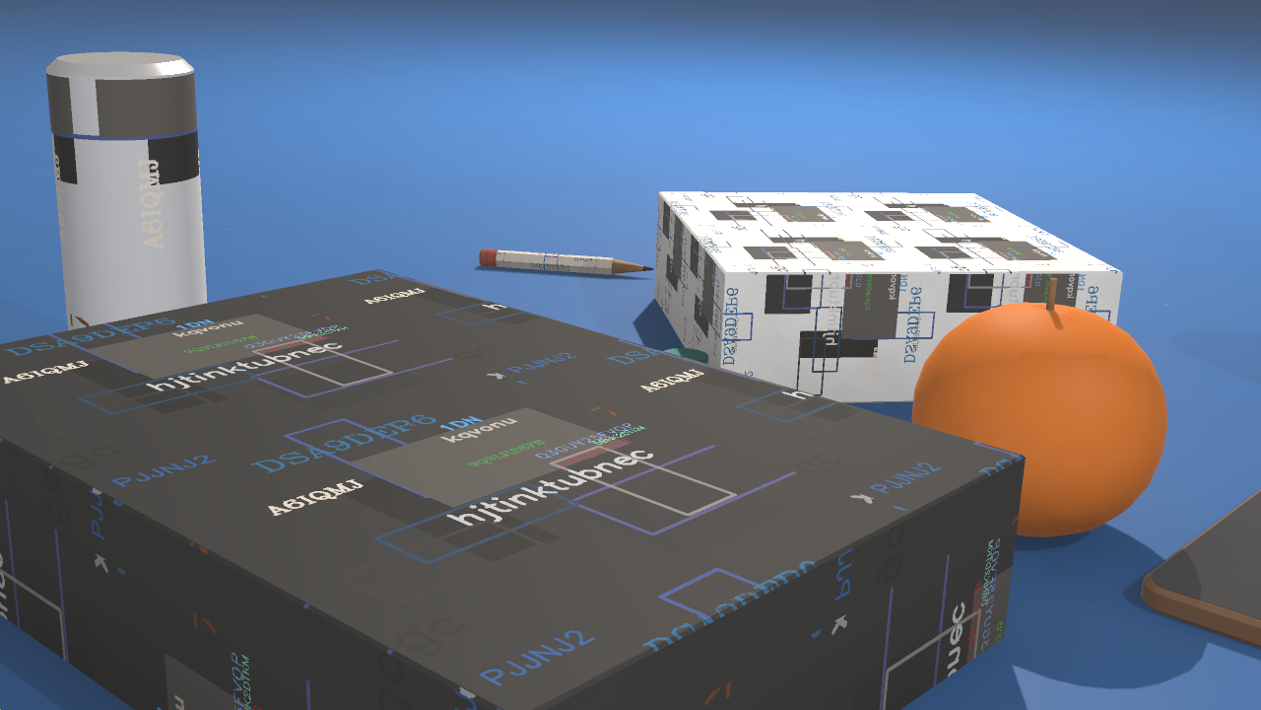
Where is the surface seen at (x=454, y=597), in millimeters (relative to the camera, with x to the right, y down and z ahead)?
(-37, 51, 305)

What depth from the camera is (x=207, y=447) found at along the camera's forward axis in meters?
0.383

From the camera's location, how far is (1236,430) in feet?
1.941

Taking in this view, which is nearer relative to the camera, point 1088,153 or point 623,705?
point 623,705

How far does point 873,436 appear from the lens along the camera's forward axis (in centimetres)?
40.7

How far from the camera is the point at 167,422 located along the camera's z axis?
400 millimetres

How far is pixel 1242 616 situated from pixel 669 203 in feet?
1.211

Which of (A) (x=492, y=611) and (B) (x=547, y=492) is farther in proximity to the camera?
(B) (x=547, y=492)

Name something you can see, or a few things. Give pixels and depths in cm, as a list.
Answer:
- pencil (557, 262): 80.4 cm
- can (126, 184): 54.0 cm

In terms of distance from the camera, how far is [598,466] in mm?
379

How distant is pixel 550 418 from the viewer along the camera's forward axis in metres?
0.413

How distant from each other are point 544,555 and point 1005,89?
4.994 ft

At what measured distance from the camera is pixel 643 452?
390 mm

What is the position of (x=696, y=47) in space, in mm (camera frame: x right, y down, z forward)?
(95, -443, 2110)

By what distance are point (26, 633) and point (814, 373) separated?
32.2 cm

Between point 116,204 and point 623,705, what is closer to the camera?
point 623,705

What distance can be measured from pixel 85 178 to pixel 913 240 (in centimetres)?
34.7

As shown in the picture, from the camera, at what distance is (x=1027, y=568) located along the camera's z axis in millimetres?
460
